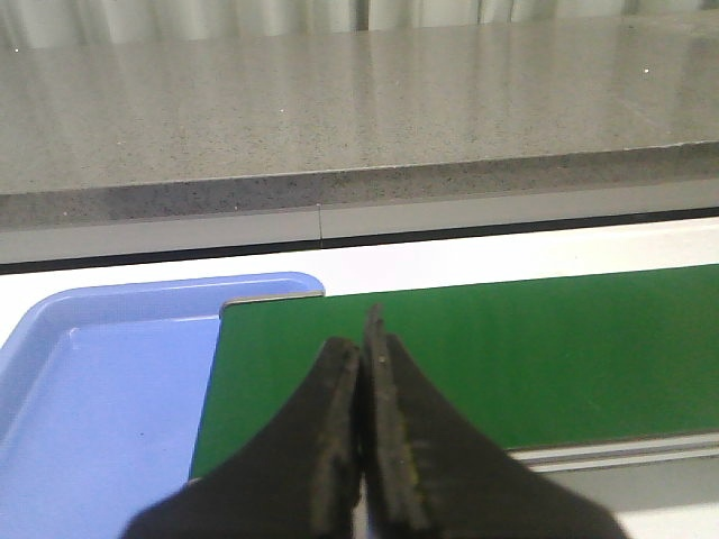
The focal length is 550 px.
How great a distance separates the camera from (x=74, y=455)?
0.39m

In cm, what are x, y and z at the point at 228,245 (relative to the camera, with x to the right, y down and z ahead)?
(-14.2, -0.2, 59.5)

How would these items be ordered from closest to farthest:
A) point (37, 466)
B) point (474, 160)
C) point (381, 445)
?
1. point (381, 445)
2. point (37, 466)
3. point (474, 160)

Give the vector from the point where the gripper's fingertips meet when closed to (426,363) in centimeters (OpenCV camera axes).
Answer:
(4.4, 4.3, 24.6)

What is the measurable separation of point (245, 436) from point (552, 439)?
0.17 meters

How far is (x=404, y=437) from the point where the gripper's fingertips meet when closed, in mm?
44

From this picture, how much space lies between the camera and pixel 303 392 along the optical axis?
8.6cm

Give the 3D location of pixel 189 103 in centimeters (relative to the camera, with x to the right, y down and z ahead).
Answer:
(-22.5, -18.8, 73.2)

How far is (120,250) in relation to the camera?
587mm

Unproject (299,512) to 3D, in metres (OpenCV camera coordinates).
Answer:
(-0.006, 0.025, 0.053)

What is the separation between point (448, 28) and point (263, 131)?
1.844 ft

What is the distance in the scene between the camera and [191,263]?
0.59 metres

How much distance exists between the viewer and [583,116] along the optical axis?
2.116ft

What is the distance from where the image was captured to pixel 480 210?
59.6 cm

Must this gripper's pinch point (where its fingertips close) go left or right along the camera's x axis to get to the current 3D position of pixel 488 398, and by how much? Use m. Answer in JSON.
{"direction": "right", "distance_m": 0.078}

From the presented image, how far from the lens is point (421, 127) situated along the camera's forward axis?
0.64 meters

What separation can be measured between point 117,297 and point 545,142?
0.45m

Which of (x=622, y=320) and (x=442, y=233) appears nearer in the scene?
(x=622, y=320)

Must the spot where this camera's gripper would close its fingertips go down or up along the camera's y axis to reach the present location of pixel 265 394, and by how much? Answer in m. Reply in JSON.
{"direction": "down", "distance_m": 0.059}

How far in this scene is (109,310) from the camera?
500 mm

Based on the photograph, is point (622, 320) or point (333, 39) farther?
point (333, 39)

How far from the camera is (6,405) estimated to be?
1.370 ft

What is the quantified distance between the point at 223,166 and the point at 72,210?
0.495 ft

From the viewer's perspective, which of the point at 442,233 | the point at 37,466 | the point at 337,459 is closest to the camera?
the point at 337,459

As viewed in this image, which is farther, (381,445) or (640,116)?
(640,116)

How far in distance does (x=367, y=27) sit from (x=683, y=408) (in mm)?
909

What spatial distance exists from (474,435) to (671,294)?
39.5 cm
